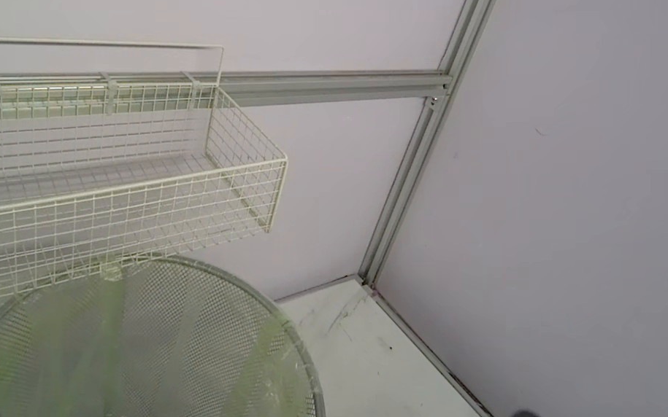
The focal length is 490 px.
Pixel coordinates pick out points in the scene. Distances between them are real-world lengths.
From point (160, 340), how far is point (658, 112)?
62.7cm

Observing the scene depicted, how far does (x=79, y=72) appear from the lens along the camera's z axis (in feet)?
1.42

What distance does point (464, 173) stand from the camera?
85.2 centimetres

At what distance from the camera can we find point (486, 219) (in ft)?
2.76

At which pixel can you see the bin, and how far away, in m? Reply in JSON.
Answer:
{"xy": [147, 335], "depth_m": 0.480}

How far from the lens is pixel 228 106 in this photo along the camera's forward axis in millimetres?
570

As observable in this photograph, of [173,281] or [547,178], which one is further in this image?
[547,178]

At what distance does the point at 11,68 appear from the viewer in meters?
0.39

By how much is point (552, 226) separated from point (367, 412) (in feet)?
1.20

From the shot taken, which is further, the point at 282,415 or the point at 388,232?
the point at 388,232

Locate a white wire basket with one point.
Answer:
(101, 177)

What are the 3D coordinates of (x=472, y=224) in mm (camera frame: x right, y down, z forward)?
(219, 21, 863)

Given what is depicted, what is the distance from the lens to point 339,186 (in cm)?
82.4

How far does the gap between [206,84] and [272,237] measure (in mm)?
313

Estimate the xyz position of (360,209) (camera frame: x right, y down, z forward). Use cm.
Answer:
(3.9, -0.1, 90.4)

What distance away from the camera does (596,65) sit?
68.6cm

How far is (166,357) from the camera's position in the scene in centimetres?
49.8

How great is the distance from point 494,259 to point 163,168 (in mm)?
545

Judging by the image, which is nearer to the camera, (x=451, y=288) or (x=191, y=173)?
(x=191, y=173)
